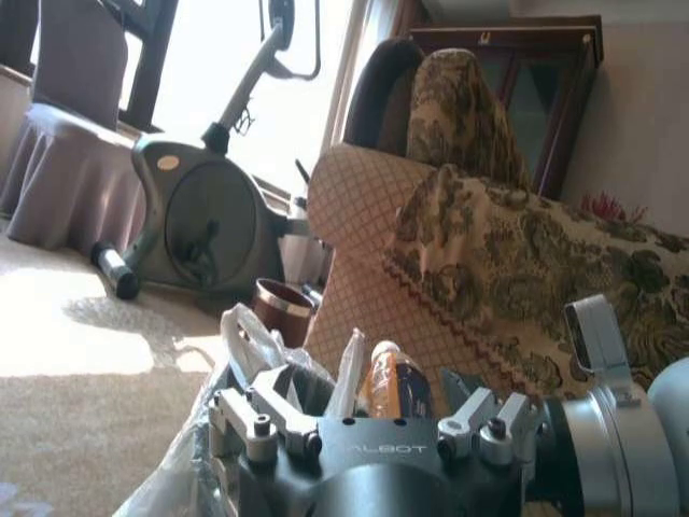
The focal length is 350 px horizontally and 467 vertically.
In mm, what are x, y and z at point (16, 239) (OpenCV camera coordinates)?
(-1351, -72, 1412)

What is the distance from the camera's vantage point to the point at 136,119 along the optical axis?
2.282 m

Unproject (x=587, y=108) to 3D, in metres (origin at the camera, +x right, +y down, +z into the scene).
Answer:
(1.790, -0.874, 2.609)

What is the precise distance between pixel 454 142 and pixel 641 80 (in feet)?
8.139

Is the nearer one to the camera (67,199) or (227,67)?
(67,199)

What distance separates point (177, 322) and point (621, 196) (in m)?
2.827

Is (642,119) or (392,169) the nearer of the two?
(392,169)

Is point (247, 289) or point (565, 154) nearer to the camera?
point (247, 289)

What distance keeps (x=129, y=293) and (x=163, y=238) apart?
10.03 inches

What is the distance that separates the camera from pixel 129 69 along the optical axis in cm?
220.6

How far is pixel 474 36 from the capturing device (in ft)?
9.269

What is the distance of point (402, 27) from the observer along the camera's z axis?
3182 mm

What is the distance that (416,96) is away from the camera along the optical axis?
36.45 inches

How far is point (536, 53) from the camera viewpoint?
8.278 feet

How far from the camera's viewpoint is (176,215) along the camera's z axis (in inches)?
62.45

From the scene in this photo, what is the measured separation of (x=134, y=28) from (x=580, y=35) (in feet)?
9.498

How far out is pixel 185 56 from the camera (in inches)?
95.66
